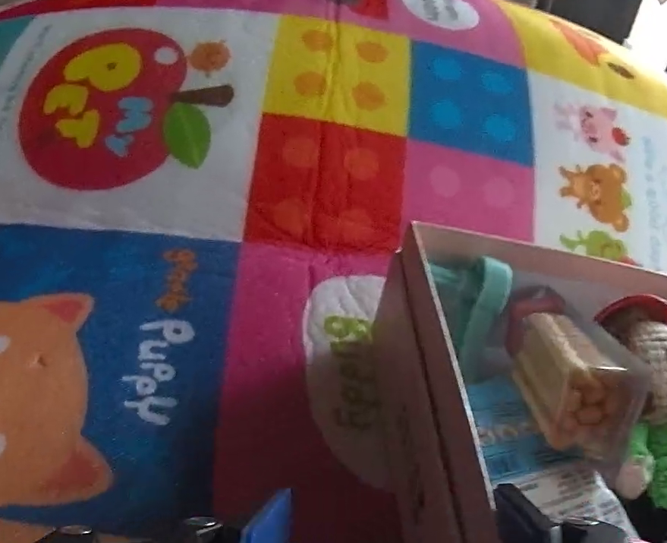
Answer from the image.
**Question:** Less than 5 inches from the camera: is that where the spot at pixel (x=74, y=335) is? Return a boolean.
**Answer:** False

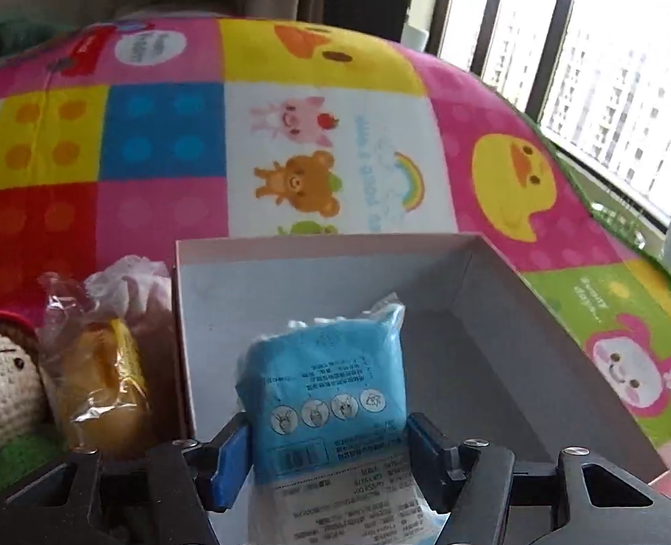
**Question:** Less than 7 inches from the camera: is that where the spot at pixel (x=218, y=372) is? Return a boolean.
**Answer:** False

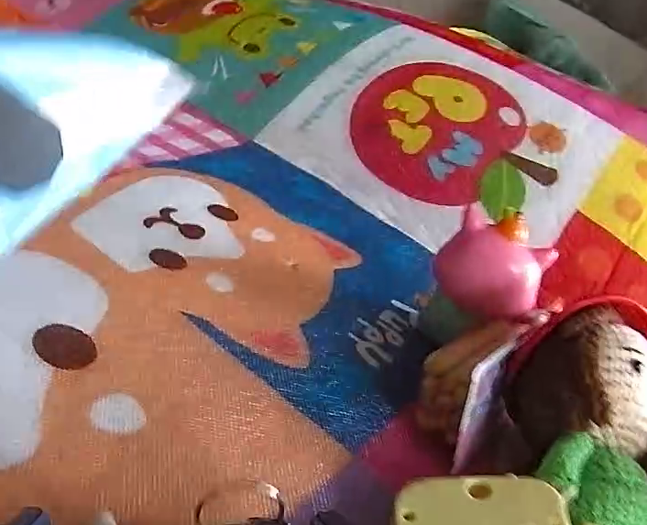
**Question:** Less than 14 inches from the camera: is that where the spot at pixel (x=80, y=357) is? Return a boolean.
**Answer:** True

